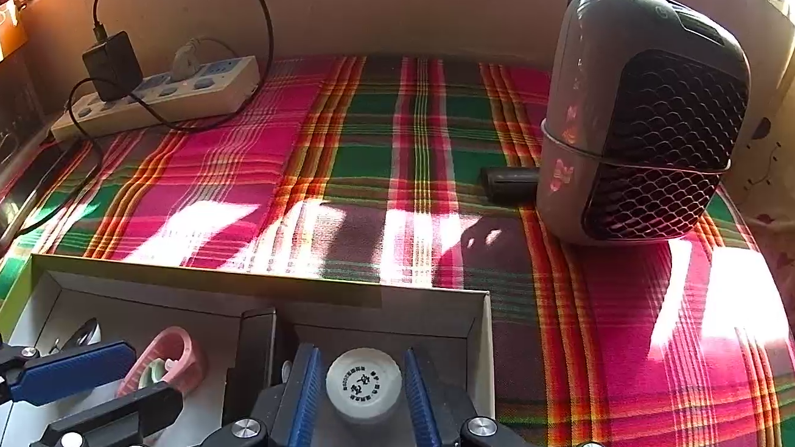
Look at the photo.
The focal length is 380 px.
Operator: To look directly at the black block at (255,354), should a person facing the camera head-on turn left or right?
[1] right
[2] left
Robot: [1]
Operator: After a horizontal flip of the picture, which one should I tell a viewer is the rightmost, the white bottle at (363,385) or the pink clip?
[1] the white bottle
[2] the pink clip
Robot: [2]
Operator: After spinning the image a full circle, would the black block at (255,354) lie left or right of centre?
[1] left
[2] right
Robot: [1]
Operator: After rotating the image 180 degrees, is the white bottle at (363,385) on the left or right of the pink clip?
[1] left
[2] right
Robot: [1]
